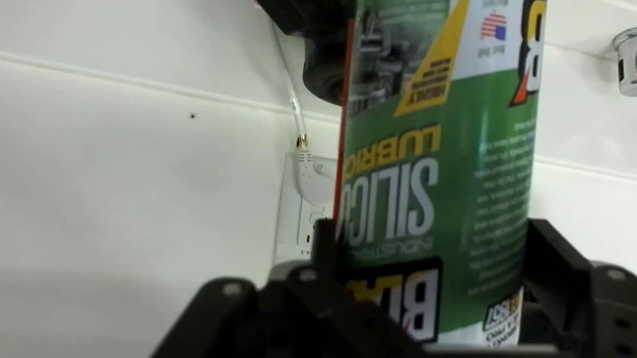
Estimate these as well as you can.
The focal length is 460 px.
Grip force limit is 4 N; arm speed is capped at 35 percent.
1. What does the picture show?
A green can of silicone lubricant appears upside down between black gripper fingers, with a white outlet and cord behind it.
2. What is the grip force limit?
4 N
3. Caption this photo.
A robot gripper holds an upside-down green spray can.
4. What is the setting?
A plain white area with an outlet that has a white cord plugged into it.
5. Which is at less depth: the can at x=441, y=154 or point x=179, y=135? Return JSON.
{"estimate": "can at x=441, y=154"}
